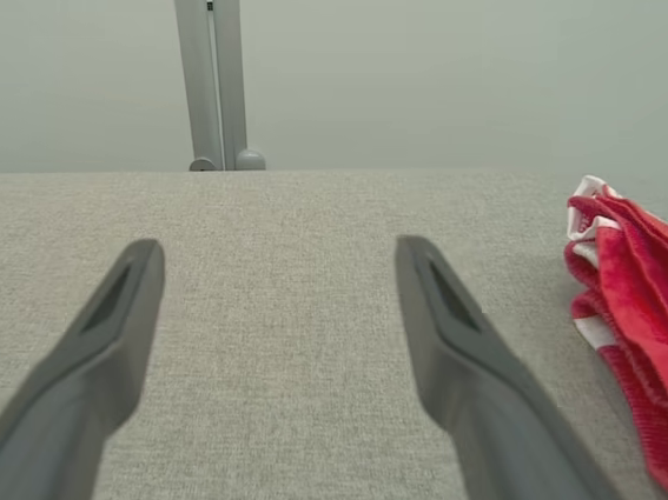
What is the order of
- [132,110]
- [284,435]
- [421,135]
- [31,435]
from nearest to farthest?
[31,435], [284,435], [132,110], [421,135]

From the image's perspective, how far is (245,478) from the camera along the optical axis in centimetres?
21.3

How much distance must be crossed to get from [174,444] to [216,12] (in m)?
0.577

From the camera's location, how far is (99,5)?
63.7cm

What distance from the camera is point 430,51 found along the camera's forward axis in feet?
2.319

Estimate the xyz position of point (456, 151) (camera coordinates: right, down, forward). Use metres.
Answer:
(0.159, -0.130, 0.783)

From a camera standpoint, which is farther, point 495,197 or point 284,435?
point 495,197

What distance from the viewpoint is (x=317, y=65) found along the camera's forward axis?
709 mm

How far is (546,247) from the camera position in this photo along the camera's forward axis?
35.1cm

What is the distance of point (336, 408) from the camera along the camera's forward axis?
241 mm

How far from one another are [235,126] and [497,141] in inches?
13.46

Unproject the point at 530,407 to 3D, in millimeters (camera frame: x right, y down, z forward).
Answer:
(24, 19, 76)

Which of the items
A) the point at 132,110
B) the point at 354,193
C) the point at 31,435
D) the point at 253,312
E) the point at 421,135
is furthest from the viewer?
the point at 421,135

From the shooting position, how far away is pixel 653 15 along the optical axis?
0.695 m

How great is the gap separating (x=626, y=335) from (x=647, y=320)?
0.045 ft

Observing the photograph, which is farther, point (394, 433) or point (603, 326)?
point (603, 326)

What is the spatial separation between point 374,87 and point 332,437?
57.2cm

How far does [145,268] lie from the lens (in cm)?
9.3

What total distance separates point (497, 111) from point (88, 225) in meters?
0.563

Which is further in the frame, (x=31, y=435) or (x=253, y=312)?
(x=253, y=312)

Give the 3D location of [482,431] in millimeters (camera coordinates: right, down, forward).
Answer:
(18, 22, 76)

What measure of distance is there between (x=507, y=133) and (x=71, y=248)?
602mm

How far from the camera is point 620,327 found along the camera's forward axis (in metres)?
0.246
